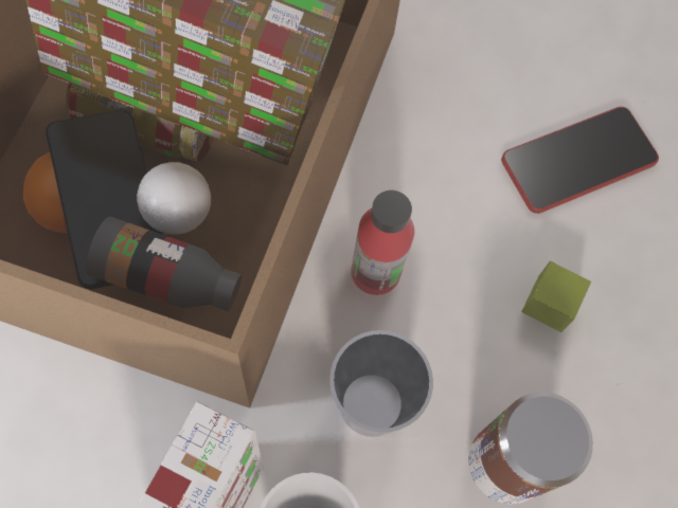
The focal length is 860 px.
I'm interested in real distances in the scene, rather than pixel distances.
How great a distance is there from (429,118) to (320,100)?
4.18 inches

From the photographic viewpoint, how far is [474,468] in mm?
680

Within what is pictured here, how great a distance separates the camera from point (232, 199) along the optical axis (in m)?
0.78

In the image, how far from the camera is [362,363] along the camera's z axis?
0.69 metres

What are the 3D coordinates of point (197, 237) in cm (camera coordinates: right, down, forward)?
(-12.5, -1.5, 76.1)

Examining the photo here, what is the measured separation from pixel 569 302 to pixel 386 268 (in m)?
0.16

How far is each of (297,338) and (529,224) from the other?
0.24 m

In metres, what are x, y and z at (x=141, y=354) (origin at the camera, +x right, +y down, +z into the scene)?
(-0.150, 0.076, 0.655)

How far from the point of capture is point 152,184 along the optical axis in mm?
653

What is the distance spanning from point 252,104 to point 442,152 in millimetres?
224

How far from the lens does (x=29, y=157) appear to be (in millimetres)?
782

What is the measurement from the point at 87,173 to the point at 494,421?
14.81 inches

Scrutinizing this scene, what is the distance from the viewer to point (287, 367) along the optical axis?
0.72 meters

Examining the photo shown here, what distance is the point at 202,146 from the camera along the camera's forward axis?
76.4 cm

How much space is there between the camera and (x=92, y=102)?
0.74 m

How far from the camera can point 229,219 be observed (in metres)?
0.77

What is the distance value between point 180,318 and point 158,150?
0.15m

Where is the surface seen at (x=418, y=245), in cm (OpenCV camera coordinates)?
(7.2, -0.8, 77.3)
